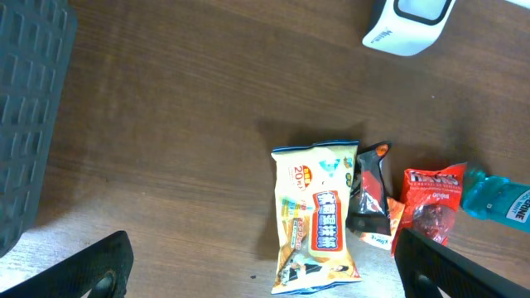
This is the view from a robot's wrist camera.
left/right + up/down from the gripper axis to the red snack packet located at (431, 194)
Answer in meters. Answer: The gripper should go 0.249 m right and 0.165 m down.
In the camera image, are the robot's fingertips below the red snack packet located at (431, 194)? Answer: Yes.
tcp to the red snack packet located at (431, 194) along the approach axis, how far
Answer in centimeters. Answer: 26.0 cm forward.
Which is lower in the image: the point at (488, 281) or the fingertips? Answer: The point at (488, 281) is lower in the image.
